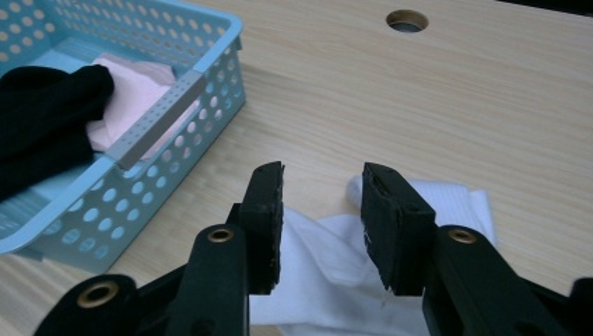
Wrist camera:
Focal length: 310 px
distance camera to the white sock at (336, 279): 19.3 cm
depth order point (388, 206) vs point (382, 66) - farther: Point (382, 66)
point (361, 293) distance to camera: 19.0 cm
